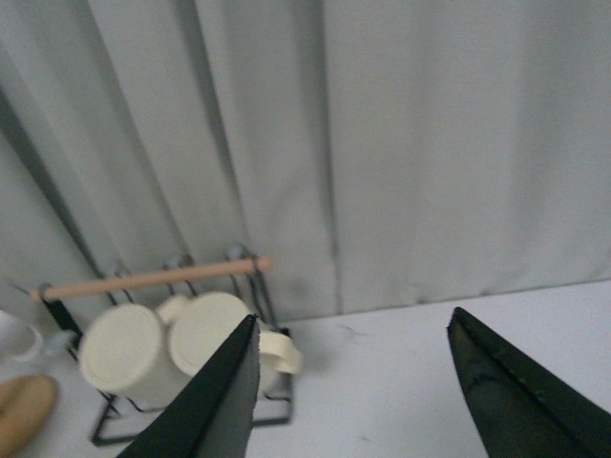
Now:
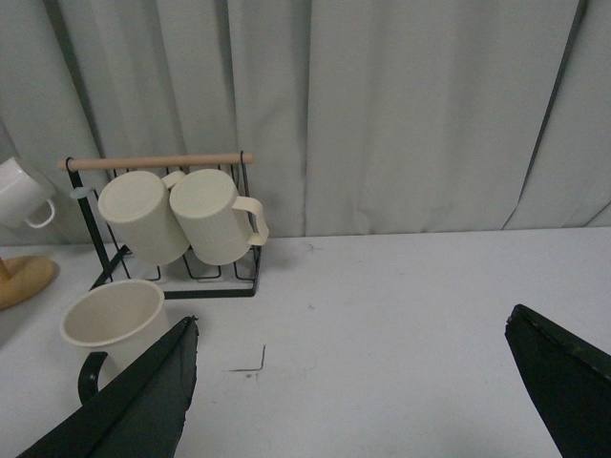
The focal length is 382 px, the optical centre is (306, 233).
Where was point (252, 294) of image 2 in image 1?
[288, 421]
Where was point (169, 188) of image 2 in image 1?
[168, 326]
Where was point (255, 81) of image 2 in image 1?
[261, 162]
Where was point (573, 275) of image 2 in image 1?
out of view
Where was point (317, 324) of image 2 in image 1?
out of view
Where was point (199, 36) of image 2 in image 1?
[180, 119]
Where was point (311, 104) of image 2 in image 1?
[338, 179]
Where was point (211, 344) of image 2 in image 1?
out of view
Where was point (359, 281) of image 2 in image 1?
[419, 385]
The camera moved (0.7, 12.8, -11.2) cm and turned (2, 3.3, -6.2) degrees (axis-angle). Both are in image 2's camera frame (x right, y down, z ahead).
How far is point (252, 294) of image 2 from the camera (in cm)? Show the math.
Same point in image 1: (288, 421)
Lens distortion: small
With the camera's turn undone = (288, 421) rotated by (-2, -3.3, 6.2) degrees = (244, 435)
Disparity in y = 435 - 294 = 141 px
Pixels from centre = 435 - 233 = 202 px
Depth = (focal length * move down - pixels from centre * move ahead) / disparity = (382 * 12.8 - 202 * (-11.2)) / 141 = (4889.6 - (-2262.4)) / 141 = 7152 / 141 = 50.7 cm
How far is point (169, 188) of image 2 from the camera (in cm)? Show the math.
Same point in image 1: (168, 326)
Lens distortion: small
With the camera's turn undone = (168, 326) rotated by (-2, -3.3, 6.2) degrees = (131, 325)
Disparity in y = 325 - 188 = 137 px
Pixels from centre = 325 - 233 = 92 px
Depth = (focal length * move down - pixels from centre * move ahead) / disparity = (382 * 12.8 - 92 * (-11.2)) / 137 = (4889.6 - (-1030.4)) / 137 = 5920 / 137 = 43.2 cm
